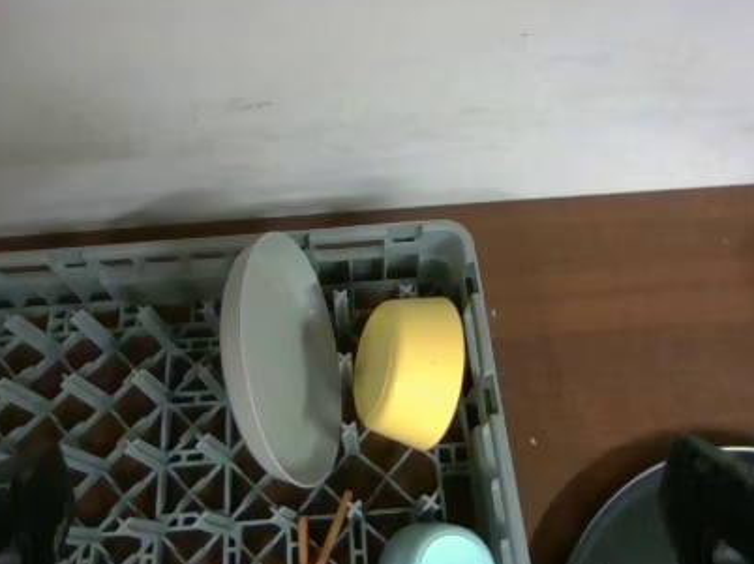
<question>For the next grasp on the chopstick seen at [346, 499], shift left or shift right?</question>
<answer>To grasp the chopstick seen at [346, 499], the jaws have to slide left.</answer>
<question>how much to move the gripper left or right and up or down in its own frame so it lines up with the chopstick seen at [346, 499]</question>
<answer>Aligning the claw with the chopstick seen at [346, 499] in the gripper's own frame takes 0.020 m to the left and 0.315 m down.</answer>
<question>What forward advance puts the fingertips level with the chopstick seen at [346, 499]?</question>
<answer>To be level with the chopstick seen at [346, 499], the gripper must still advance 0.279 m.</answer>
